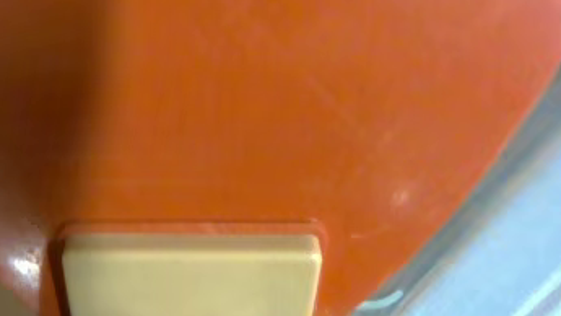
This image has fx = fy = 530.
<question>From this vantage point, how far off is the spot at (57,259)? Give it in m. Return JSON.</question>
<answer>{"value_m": 0.071}</answer>
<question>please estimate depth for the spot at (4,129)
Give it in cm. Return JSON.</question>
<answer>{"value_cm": 6.2}</answer>
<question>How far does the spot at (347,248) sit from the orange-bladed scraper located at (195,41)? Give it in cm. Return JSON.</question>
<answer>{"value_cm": 3.6}</answer>
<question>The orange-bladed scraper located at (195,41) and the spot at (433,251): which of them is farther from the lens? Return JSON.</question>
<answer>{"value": "spot at (433,251)"}</answer>
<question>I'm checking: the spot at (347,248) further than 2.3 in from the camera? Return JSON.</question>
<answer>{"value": true}</answer>
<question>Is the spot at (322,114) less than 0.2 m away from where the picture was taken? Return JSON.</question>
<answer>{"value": true}</answer>
